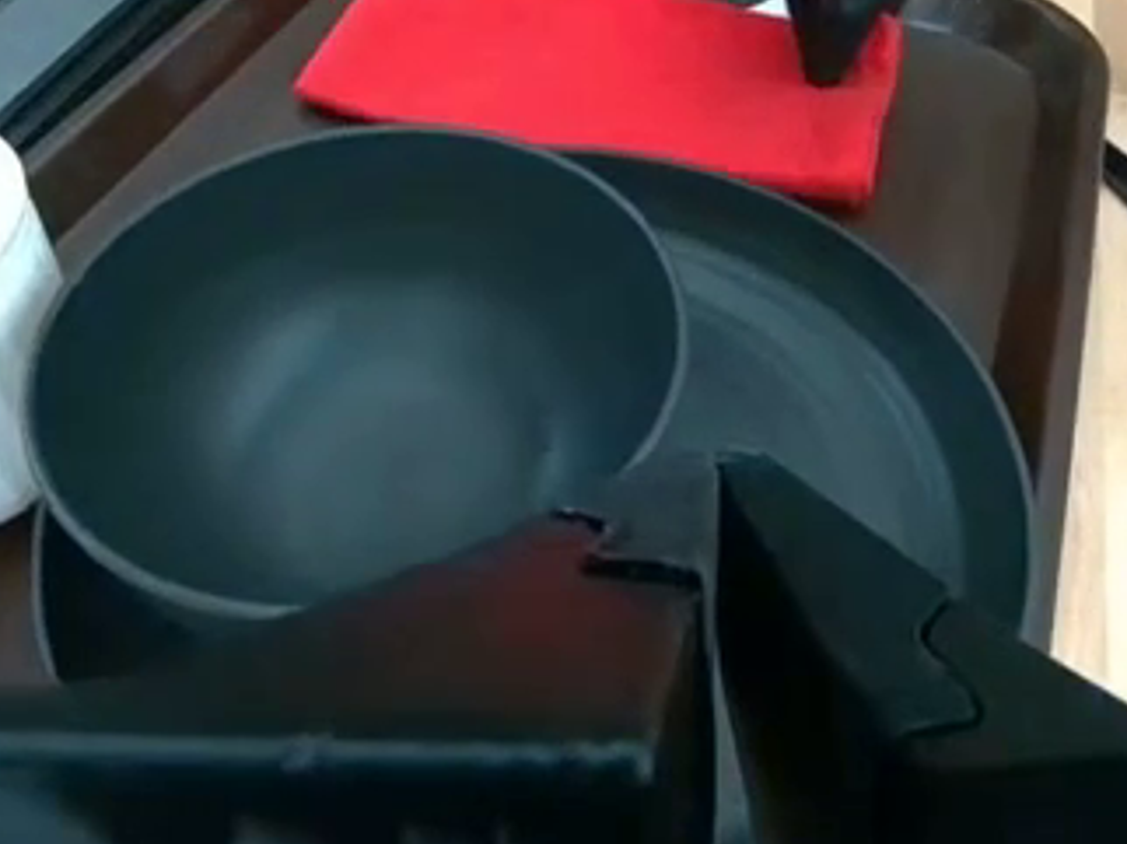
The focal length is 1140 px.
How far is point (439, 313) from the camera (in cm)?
33.9
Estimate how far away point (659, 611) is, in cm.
6.5
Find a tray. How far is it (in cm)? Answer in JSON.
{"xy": [974, 222], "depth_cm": 40.7}
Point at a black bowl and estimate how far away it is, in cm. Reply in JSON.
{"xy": [362, 351], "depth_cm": 33.6}
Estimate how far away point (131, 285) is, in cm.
29.3
